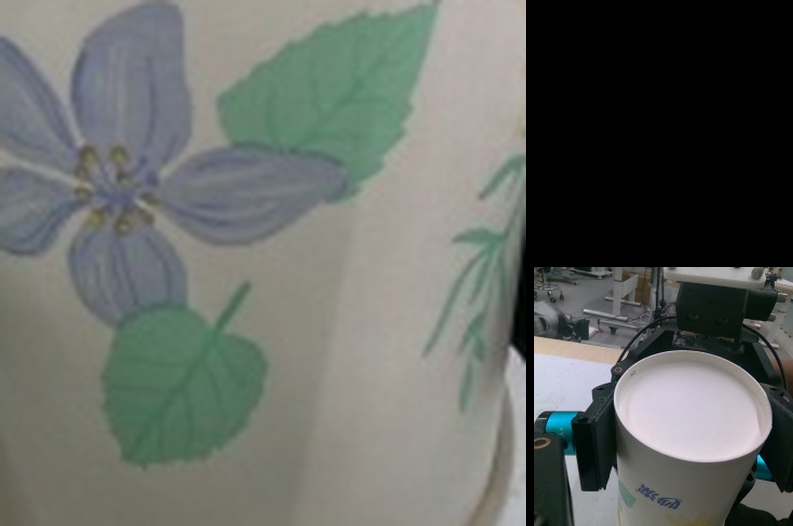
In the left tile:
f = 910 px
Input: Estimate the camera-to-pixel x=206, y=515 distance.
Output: 8.6 centimeters
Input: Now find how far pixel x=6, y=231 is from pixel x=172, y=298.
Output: 1.6 centimeters
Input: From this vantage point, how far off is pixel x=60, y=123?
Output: 6.9 centimeters
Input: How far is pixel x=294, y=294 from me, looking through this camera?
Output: 7.6 centimeters
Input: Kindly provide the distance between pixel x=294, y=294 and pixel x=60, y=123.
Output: 2.4 centimeters
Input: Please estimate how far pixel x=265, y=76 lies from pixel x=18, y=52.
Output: 1.9 centimeters
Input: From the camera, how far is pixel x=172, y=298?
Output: 7.6 centimeters
